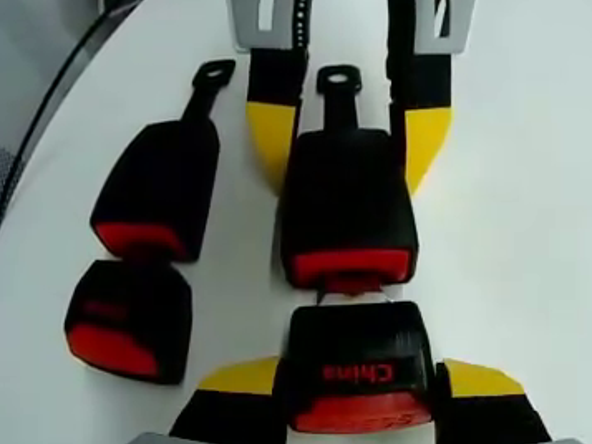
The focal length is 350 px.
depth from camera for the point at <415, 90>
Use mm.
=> About 136 millimeters.
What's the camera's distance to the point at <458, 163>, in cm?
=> About 17.7 centimeters.
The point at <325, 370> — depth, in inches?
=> About 4.2 inches.
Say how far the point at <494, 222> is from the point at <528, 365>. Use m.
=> About 0.074 meters.
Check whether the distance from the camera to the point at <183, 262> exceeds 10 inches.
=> No.
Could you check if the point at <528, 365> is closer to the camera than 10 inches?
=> Yes.
